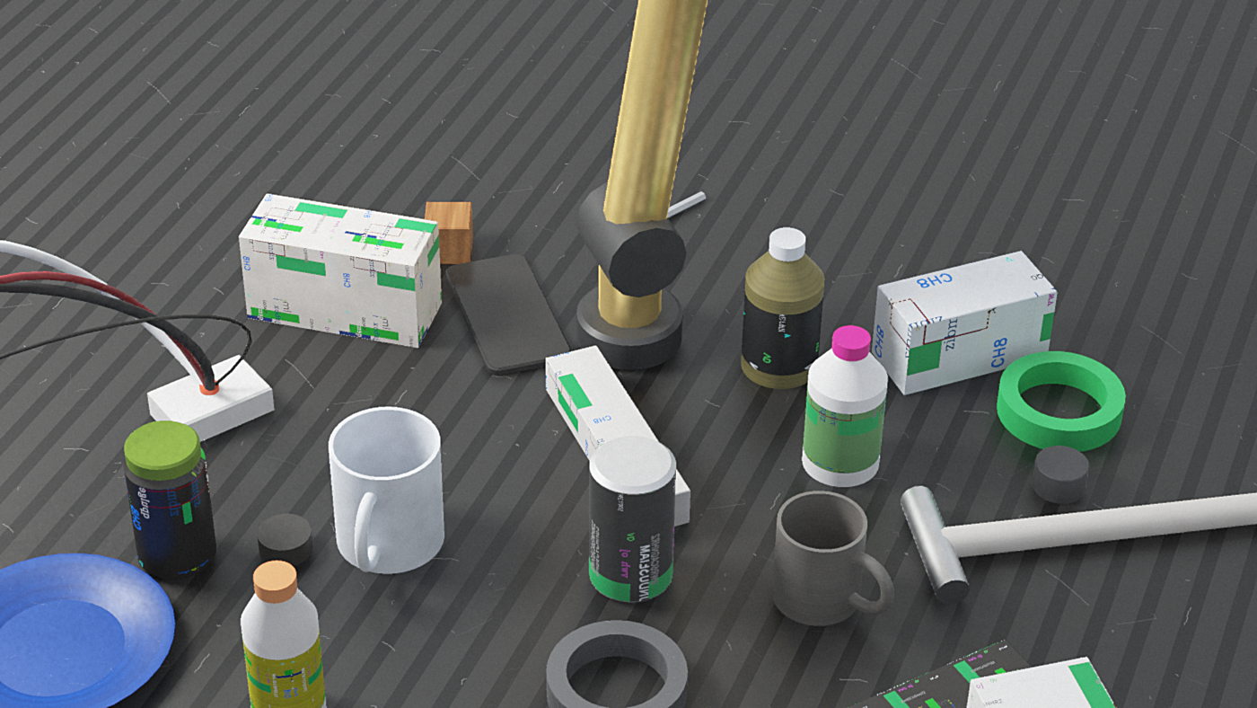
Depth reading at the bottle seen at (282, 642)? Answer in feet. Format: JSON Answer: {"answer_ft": 5.7}
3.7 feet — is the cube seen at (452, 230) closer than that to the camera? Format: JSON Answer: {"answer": false}
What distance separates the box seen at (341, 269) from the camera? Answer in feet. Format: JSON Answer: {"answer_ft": 7.0}
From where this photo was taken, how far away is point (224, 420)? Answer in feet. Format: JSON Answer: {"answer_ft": 6.8}
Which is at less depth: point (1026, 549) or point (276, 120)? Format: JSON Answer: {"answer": "point (1026, 549)"}
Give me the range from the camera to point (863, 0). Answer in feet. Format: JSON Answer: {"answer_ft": 8.7}
